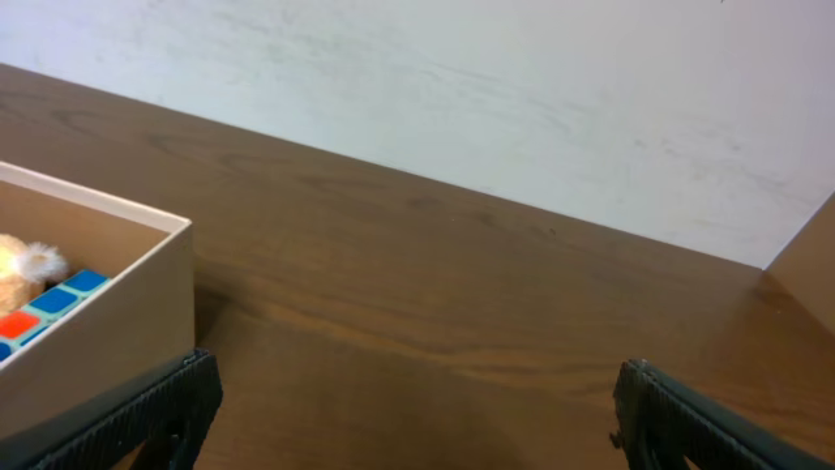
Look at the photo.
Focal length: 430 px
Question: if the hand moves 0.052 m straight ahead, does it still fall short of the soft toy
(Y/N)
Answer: Y

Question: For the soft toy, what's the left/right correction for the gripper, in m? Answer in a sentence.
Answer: The left/right displacement of the soft toy relative to the tool tip is 0.209 m left.

